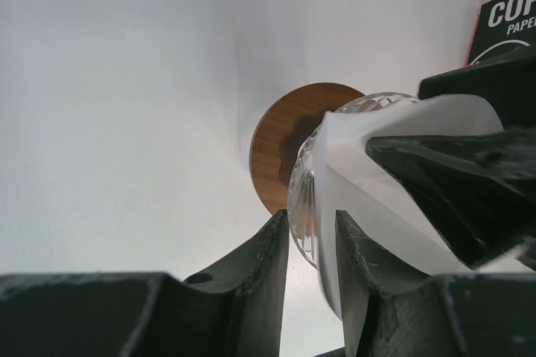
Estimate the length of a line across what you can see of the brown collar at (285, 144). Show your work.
Real size ≈ 8.1 cm
Edges: (255, 189), (328, 82)
Size in pixels = √((328 − 255)² + (189 − 82)²) = 130 px
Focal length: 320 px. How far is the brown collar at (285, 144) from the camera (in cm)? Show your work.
Depth = focal length × real size ÷ size in pixels = 320 × 8.1 ÷ 130 = 19.9 cm
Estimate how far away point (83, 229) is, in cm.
29.7
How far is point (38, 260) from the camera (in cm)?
28.9
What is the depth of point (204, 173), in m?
0.323
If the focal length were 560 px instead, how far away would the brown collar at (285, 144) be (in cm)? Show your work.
Depth = focal length × real size ÷ size in pixels = 560 × 8.1 ÷ 130 = 34.9 cm
